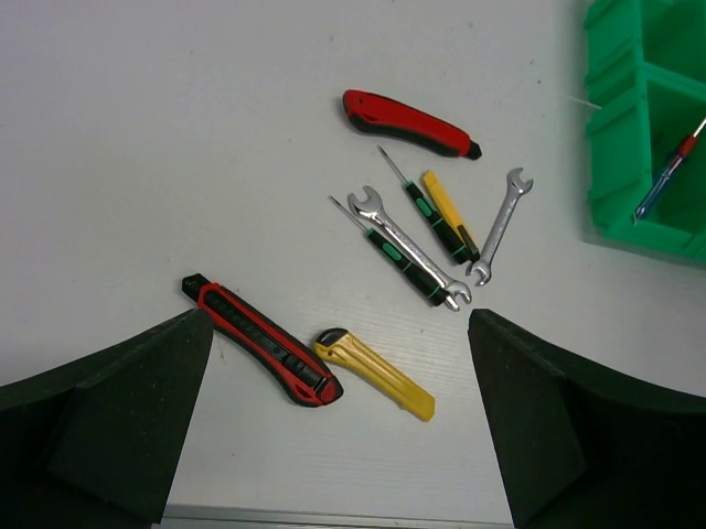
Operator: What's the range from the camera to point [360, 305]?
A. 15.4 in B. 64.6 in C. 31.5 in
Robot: A.
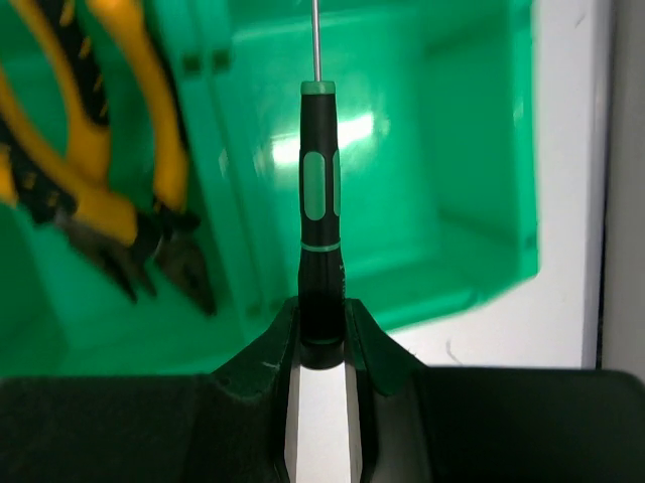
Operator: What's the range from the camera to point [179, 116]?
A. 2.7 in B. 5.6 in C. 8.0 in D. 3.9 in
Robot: B.
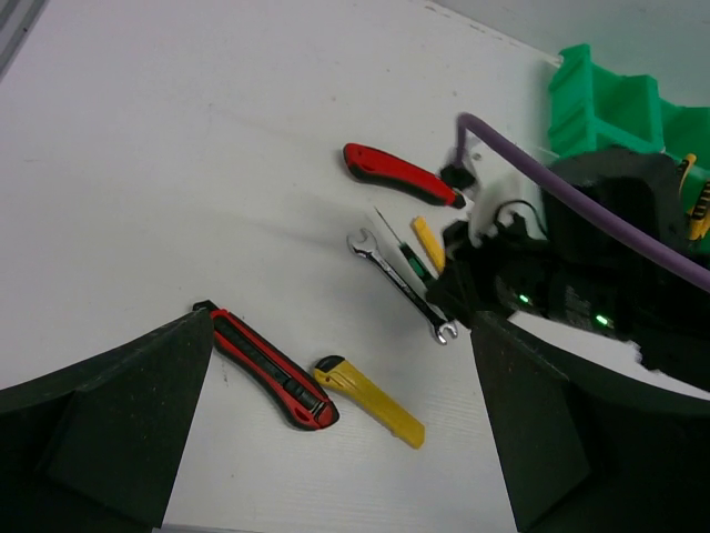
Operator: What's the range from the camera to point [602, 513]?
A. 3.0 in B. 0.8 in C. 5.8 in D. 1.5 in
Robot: A.
